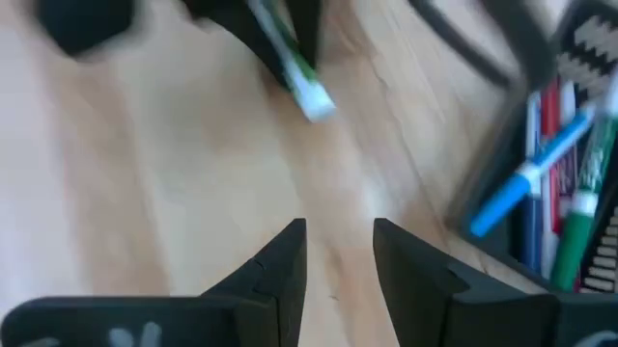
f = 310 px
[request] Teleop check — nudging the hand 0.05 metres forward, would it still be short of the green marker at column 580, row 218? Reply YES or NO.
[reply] YES
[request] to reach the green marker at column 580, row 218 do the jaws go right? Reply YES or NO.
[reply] YES
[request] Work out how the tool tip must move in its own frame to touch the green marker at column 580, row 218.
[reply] right: 0.142 metres, down: 0.028 metres, forward: 0.061 metres
